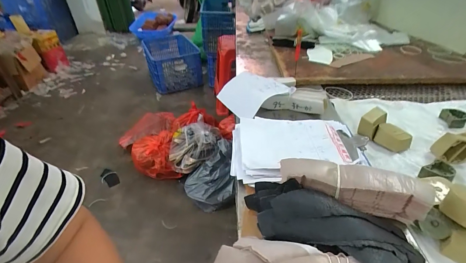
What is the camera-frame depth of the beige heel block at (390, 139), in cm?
48.4
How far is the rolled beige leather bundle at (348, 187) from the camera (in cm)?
33.3
